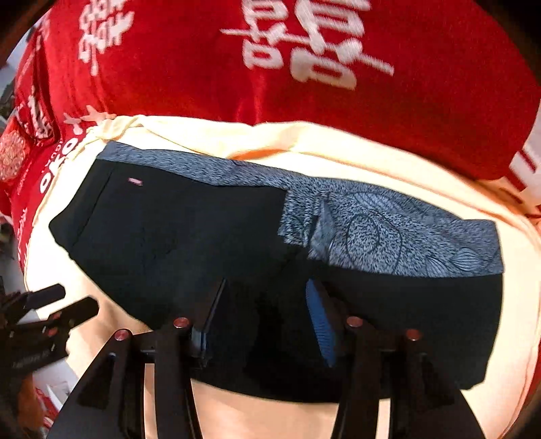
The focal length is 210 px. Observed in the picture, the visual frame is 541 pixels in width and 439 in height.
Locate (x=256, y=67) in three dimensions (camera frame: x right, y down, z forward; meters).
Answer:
(-0.010, -0.175, 0.173)

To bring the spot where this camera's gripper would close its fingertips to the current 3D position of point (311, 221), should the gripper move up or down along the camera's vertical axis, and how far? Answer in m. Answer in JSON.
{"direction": "up", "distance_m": 0.043}

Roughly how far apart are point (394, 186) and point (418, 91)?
0.105 metres

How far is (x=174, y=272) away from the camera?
0.182 m

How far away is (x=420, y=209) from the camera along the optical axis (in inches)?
5.79

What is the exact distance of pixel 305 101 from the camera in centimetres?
18.9

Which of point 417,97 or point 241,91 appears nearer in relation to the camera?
point 417,97

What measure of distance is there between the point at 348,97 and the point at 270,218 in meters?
0.143

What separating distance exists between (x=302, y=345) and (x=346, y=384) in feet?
0.299

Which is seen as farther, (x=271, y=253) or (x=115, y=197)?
(x=115, y=197)

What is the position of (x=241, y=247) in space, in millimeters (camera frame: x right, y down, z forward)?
(-21, 15, 177)

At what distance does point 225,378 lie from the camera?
136 mm

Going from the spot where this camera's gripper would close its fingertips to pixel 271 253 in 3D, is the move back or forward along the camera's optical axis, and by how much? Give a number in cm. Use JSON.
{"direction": "forward", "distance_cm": 3.6}

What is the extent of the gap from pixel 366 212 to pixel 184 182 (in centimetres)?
18.5

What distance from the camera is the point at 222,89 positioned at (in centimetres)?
21.2

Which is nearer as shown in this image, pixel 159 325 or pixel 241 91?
pixel 159 325

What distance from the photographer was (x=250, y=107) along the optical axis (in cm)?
22.5

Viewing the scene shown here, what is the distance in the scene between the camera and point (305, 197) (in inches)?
6.74

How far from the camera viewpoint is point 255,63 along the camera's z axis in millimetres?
171

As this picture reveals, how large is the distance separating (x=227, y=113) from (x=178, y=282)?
214 millimetres

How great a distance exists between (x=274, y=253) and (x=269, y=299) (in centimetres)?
3.6

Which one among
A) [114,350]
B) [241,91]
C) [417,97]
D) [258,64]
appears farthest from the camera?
[241,91]

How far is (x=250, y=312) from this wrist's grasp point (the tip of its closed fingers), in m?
0.038

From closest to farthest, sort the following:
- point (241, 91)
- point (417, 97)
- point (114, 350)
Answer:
point (114, 350) < point (417, 97) < point (241, 91)

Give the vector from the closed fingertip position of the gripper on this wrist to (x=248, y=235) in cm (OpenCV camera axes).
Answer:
(-1.7, -3.1, 5.0)

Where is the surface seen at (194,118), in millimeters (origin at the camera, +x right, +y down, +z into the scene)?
(-103, -160, 256)

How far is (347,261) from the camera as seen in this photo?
0.478 feet
